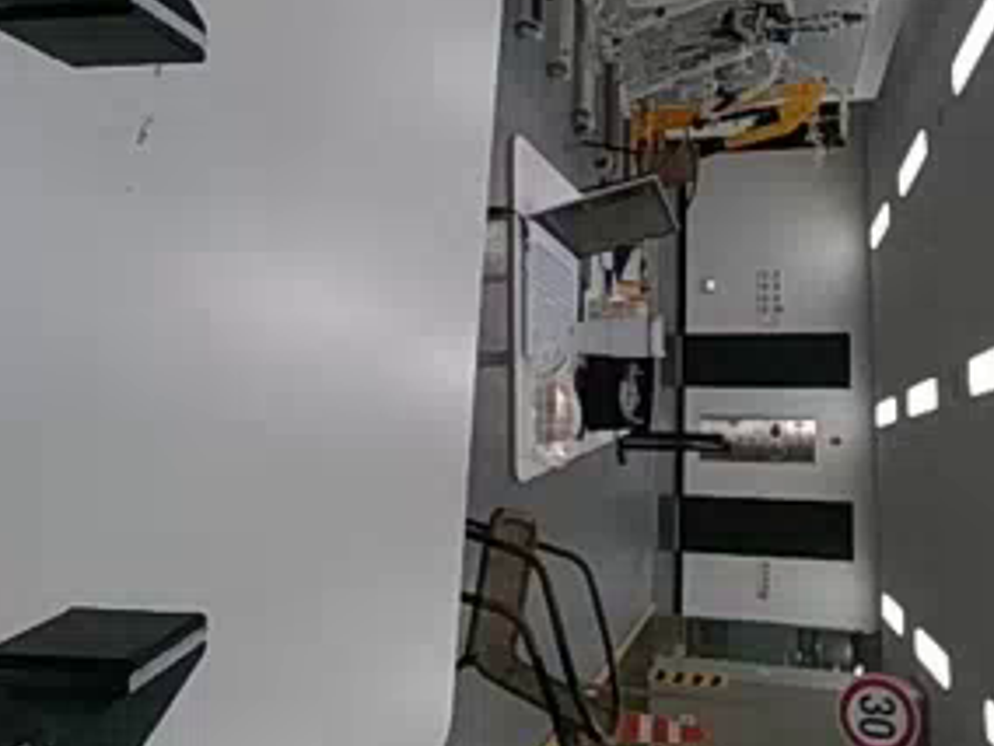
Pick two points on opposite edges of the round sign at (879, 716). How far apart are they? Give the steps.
Actual size ≈ 43.3 cm
Edges: (841, 716), (918, 716)
Size in pixels = 918 - 841 = 77 px
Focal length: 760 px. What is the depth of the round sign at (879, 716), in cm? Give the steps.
Distance = focal length · actual size / size in pixels = 760 · 43.3 / 77 = 427.4 cm
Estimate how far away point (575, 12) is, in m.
4.586
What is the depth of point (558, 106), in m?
4.293
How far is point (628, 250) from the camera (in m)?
2.098
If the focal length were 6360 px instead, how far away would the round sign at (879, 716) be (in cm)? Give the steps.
Distance = focal length · actual size / size in pixels = 6360 · 43.3 / 77 = 3576.5 cm
